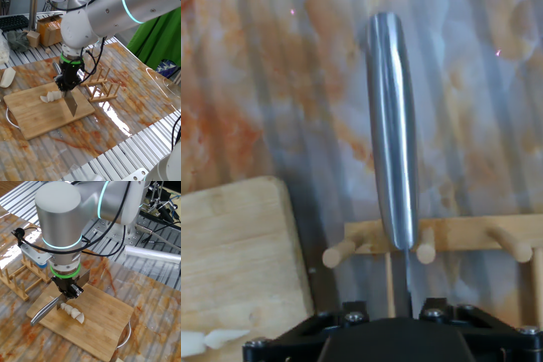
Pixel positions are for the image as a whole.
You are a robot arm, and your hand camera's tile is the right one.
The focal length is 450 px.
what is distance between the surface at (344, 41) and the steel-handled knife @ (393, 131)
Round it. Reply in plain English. The distance from the surface at (344, 41) to the steel-handled knife @ (393, 131) is 14 cm.
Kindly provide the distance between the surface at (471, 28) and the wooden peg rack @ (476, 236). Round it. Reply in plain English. The estimated distance from the wooden peg rack @ (476, 236) to the surface at (471, 28) is 14 cm.
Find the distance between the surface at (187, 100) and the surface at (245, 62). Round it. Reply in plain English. A straight line from the surface at (187, 100) to the surface at (245, 62) would be 5 cm long.
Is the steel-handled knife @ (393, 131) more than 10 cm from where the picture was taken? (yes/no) Yes
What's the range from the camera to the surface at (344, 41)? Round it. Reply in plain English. From the lens, the surface at (344, 41) is about 32 cm away.
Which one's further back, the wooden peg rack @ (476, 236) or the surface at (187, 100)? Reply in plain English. Given the wooden peg rack @ (476, 236) and the surface at (187, 100), the farther one from the lens is the surface at (187, 100).
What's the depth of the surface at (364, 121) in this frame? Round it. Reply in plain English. The depth at the surface at (364, 121) is 32 cm.
